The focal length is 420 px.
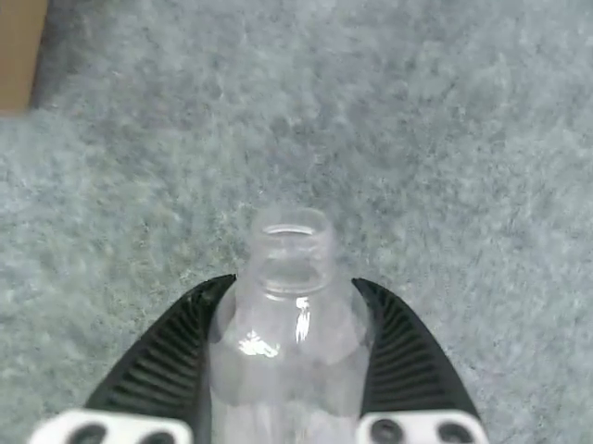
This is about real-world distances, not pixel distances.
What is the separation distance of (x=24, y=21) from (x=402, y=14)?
0.14m

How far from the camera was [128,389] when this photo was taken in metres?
0.08

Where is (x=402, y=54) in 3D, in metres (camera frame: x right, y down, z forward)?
(0.042, -0.073, 0.182)

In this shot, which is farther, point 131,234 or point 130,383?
point 131,234

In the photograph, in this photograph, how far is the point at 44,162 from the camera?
16.0cm

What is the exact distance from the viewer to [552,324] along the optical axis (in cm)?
22.2

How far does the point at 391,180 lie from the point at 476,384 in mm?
117

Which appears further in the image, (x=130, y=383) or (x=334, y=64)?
(x=334, y=64)

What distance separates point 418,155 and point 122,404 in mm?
154

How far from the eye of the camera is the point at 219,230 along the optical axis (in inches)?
6.97

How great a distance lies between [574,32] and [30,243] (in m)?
0.26

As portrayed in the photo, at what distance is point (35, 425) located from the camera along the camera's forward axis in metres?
0.17

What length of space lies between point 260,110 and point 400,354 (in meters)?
0.12

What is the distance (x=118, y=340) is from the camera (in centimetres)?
17.6

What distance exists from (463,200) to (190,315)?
0.14m

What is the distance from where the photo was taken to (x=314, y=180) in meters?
0.18

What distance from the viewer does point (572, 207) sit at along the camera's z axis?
0.21m

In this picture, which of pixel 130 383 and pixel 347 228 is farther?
pixel 347 228

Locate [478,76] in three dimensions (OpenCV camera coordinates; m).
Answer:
(0.079, -0.067, 0.191)

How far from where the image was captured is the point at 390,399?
85 millimetres

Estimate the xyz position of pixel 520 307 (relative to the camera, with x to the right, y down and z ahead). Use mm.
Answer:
(111, 43, 215)
